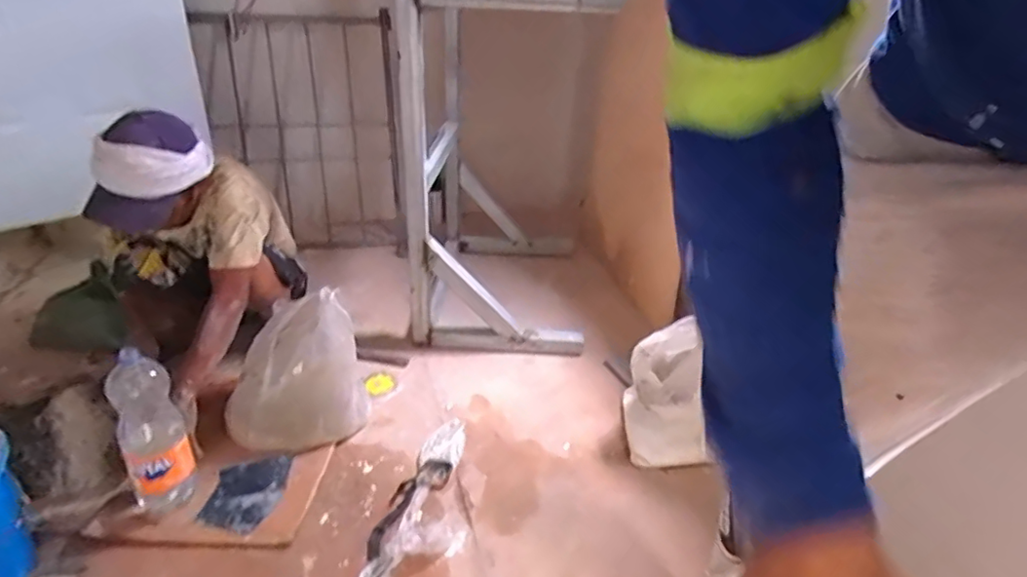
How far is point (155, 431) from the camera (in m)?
0.970
